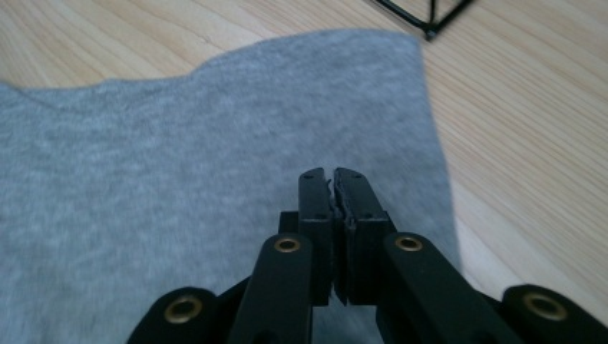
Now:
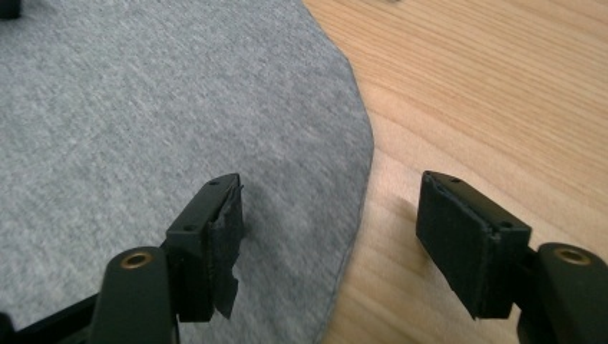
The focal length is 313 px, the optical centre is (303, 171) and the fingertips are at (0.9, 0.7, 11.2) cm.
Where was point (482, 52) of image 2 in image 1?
[507, 111]
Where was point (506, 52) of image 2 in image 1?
[532, 116]
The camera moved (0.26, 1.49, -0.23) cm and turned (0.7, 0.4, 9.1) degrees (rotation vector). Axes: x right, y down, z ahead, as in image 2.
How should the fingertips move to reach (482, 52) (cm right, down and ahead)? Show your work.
In image 1: (507, 111)
Lens distortion: small
With the camera's turn undone = (507, 111) rotated by (-0.7, -0.4, -9.1) degrees = (492, 84)
Disparity in y = 84 − 52 = 32 px
Pixels from centre = 84 − 171 = -87 px
Depth = (focal length × move down − pixels from centre × move ahead) / disparity = (313 × 1.49 − (-87) × (-0.23)) / 32 = (466.37 − 20.01) / 32 = 446.36 / 32 = 13.9 cm
Right of the camera = (x − centre x) × depth / focal length = (482 − 303) × 13.9 / 313 = 7.9 cm
Down from the camera = (y − centre y) × depth / focal length = (52 − 171) × 13.9 / 313 = -5.3 cm
From the fingertips = (right, down, depth) − fingertips = (7.9, -5.3, 13.9) − (0.9, 0.7, 11.2) = (7.0, -6.0, 2.7) cm
Between the fingers? no
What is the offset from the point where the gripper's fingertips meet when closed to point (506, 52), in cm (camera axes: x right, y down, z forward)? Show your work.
In image 1: (532, 116)
Lens distortion: small
With the camera's turn undone = (532, 116) rotated by (-0.7, -0.4, -9.1) degrees = (517, 85)
Disparity in y = 85 − 52 = 33 px
Pixels from centre = 85 − 171 = -86 px
Depth = (focal length × move down − pixels from centre × move ahead) / disparity = (313 × 1.49 − (-86) × (-0.23)) / 33 = (466.37 − 19.78) / 33 = 446.59 / 33 = 13.5 cm
Right of the camera ≈ 8.9 cm
Down from the camera ≈ -5.2 cm
From the fingertips = (right, down, depth) − fingertips = (8.9, -5.2, 13.5) − (0.9, 0.7, 11.2) = (8.0, -5.9, 2.3) cm
Between the fingers? no
